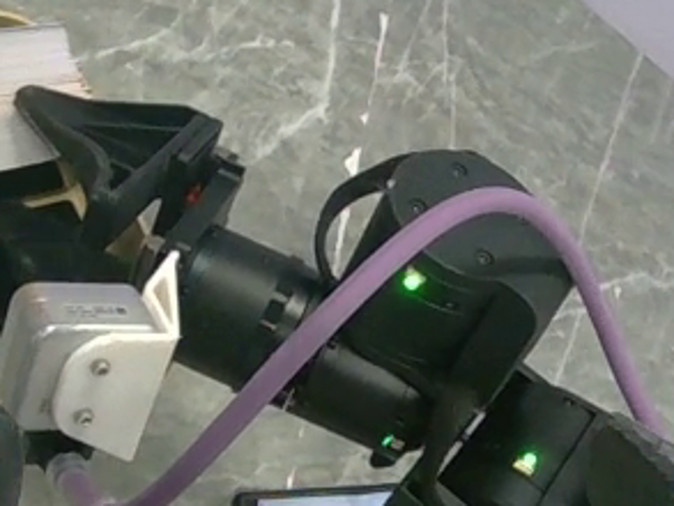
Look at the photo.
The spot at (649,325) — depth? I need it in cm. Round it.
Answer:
about 79 centimeters
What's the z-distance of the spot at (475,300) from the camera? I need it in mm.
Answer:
about 322 millimeters
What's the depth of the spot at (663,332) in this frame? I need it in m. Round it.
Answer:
about 0.79 meters
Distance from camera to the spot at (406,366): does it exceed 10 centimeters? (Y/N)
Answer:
Y
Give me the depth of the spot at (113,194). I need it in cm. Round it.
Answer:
about 33 centimeters
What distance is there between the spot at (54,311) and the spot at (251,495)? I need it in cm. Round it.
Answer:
about 24 centimeters
